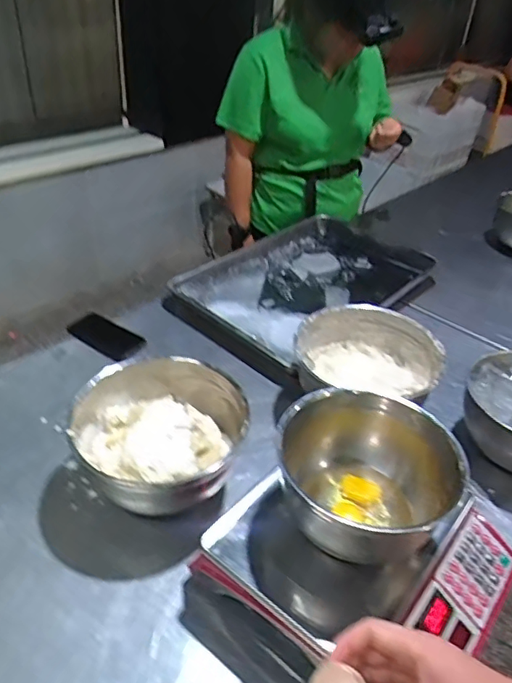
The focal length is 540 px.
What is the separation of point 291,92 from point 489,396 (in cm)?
88.5

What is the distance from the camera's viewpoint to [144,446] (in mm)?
746

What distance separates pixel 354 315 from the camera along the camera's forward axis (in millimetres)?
999

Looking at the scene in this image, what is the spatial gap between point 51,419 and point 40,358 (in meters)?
0.146

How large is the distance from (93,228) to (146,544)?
184.7cm

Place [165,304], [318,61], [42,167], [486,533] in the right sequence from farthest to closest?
[42,167], [318,61], [165,304], [486,533]

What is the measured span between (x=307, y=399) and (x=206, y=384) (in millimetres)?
248

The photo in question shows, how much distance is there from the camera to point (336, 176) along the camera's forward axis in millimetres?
1416

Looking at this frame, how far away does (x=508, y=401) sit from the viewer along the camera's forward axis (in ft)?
2.895

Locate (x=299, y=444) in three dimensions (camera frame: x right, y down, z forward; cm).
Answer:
(5.2, 12.3, 64.9)

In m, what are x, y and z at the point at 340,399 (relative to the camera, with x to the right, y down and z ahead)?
(0.105, 0.072, 0.674)

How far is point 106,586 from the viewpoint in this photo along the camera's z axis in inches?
27.44

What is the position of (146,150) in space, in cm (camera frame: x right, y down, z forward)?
(-45.5, -79.1, 224.8)

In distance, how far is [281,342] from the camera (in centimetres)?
102.8

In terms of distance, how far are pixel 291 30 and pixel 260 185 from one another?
0.369 metres

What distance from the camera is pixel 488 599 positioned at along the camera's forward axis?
0.663m

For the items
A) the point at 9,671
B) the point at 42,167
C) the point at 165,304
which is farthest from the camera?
the point at 42,167

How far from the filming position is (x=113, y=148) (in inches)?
86.50

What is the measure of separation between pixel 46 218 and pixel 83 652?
6.258 feet

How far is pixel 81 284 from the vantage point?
7.846 feet

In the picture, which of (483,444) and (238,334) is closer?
(483,444)

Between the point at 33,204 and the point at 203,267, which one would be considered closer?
the point at 203,267

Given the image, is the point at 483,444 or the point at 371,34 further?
the point at 371,34
